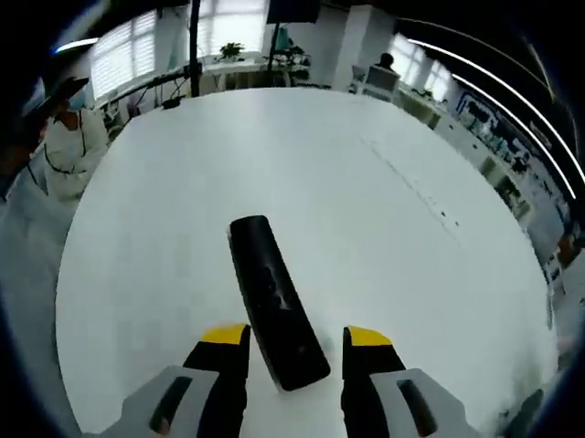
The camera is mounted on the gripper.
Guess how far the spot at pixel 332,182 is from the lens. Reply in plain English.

In camera coordinates, the spot at pixel 332,182 has a depth of 0.252 meters.

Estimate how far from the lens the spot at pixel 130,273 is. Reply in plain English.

The estimated depth of the spot at pixel 130,273 from the camera is 0.144 meters.

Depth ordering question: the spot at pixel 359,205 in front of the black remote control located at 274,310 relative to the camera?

no

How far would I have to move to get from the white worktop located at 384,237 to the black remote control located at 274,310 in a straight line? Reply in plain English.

From the white worktop located at 384,237 to the black remote control located at 274,310 it is 0.149 meters.

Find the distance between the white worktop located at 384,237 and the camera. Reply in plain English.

Measured from the camera, the white worktop located at 384,237 is 0.206 meters away.

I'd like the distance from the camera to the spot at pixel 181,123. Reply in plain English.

The range from the camera to the spot at pixel 181,123 is 0.340 meters.

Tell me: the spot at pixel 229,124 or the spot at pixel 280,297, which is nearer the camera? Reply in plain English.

For the spot at pixel 229,124 versus the spot at pixel 280,297, closer to the camera is the spot at pixel 280,297.

